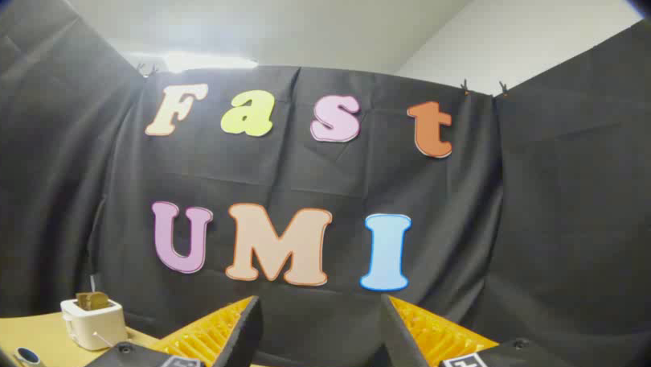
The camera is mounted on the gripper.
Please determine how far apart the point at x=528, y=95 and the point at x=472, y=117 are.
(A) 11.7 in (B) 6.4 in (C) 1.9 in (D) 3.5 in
(A) 11.7 in
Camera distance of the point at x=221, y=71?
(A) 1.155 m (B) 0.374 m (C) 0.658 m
(A) 1.155 m
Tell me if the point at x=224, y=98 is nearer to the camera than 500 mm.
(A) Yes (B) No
(B) No
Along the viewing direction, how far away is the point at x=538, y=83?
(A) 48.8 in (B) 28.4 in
(B) 28.4 in
